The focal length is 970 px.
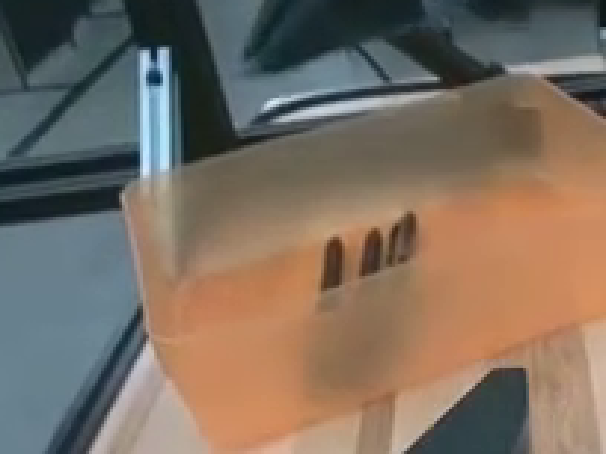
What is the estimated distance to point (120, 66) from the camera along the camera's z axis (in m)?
3.99

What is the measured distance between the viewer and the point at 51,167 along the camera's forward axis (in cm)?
75.3

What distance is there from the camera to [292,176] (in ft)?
1.88

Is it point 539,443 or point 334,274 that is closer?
point 539,443

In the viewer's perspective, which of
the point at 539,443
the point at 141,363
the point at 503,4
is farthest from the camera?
the point at 141,363

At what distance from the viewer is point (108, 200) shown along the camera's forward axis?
0.71 metres

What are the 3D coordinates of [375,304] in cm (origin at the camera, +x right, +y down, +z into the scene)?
(3.2, 3.3, 42.1)

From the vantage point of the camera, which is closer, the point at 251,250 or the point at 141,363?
the point at 141,363

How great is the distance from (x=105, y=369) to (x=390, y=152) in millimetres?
197

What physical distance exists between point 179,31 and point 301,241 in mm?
164

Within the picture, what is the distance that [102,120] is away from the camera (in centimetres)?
350.9

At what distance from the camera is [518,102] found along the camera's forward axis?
582 millimetres

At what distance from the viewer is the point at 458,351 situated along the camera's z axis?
445 millimetres

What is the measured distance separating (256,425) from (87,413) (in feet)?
0.33

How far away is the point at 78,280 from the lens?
264.5 cm

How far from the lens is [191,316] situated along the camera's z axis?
0.54 m

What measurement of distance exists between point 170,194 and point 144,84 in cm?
11.1

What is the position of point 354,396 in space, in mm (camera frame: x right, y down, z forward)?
(25, 76, 442)

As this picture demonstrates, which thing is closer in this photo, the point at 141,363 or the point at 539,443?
the point at 539,443

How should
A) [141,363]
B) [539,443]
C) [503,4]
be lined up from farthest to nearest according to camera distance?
1. [141,363]
2. [503,4]
3. [539,443]

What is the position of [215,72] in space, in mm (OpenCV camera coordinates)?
(-53, -100, 653)

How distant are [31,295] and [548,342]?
2304 mm

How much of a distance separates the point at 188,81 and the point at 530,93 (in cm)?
22.0
